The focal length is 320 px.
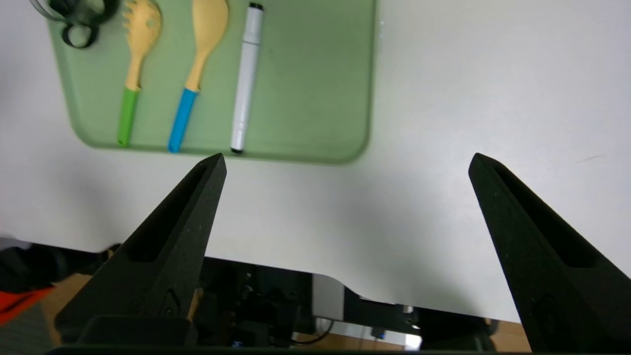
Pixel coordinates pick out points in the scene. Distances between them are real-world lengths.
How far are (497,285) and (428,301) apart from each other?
7.6 cm

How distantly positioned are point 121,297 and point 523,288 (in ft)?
0.34

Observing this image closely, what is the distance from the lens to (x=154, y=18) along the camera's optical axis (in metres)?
0.34

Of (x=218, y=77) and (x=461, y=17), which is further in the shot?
(x=218, y=77)

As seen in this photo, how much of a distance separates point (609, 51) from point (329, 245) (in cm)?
32.0

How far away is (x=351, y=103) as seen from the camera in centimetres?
32.9

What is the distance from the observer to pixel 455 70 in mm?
303

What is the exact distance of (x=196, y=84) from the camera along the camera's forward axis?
35.4 centimetres

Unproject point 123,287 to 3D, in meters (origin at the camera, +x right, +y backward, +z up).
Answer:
(-0.043, -0.071, -0.024)

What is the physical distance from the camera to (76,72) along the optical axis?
0.40 meters

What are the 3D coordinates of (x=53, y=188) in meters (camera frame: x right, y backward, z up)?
(-0.378, -0.455, -0.010)

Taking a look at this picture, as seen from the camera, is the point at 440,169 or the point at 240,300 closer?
the point at 440,169

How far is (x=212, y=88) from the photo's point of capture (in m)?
0.36

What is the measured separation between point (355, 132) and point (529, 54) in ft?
0.56

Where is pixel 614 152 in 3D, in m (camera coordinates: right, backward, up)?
(0.271, -0.291, 0.027)

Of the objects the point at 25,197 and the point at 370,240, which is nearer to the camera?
the point at 370,240

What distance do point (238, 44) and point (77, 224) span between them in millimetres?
361

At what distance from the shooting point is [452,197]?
33.3cm

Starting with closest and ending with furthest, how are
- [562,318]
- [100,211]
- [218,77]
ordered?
[562,318] < [218,77] < [100,211]

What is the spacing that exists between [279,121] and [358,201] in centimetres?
12.3

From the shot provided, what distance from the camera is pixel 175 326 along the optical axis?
0.06 metres

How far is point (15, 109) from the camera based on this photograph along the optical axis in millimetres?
433

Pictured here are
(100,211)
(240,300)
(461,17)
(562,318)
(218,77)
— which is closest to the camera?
(562,318)
